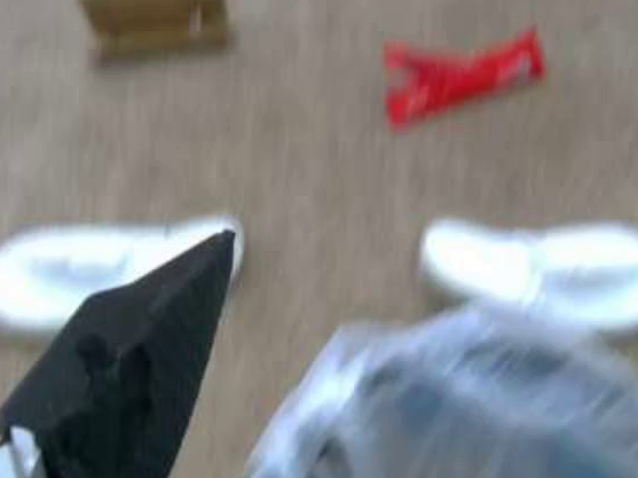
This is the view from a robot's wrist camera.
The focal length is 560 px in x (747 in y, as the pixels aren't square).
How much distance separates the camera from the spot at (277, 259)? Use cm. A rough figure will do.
It's roughly 64 centimetres from the lens.

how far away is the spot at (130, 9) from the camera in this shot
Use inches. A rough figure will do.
Approximately 34 inches.

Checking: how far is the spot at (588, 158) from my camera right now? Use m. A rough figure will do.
About 0.68 metres from the camera.

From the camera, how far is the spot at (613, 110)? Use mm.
721 millimetres, roughly.

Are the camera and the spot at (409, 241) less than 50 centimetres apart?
No.

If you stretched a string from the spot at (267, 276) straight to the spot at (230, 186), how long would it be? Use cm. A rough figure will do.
Roughly 12 centimetres in a straight line.

